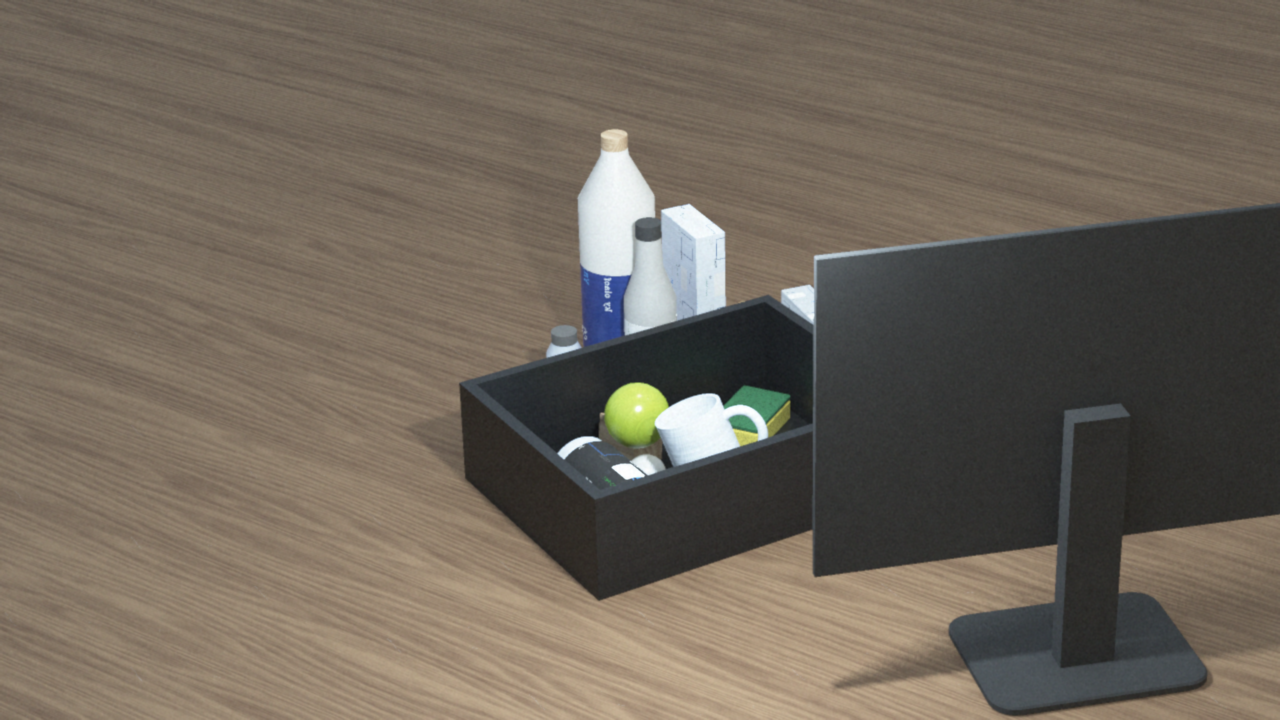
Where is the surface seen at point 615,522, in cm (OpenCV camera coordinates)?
(-2.5, 16.4, 270.7)

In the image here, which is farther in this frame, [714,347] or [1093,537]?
[714,347]

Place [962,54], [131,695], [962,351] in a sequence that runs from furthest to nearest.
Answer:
[962,54] > [131,695] > [962,351]

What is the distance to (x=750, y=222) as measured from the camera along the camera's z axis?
356.0 cm

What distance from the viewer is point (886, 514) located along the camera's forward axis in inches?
98.43

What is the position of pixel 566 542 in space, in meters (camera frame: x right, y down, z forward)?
(-0.076, 0.189, 2.770)

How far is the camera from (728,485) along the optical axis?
2.77 m

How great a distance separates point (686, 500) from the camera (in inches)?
108.05

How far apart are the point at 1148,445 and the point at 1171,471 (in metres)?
0.04

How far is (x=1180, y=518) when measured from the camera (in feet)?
8.44

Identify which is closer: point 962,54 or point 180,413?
point 180,413

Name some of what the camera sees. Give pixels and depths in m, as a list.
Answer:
- monitor [1050, 426]: 2.495 m

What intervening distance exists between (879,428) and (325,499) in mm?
745

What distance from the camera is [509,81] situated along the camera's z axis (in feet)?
13.25

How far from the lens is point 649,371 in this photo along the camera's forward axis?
9.927ft

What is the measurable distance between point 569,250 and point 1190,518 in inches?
45.22

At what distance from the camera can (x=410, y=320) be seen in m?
3.32

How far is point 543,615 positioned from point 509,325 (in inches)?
26.17
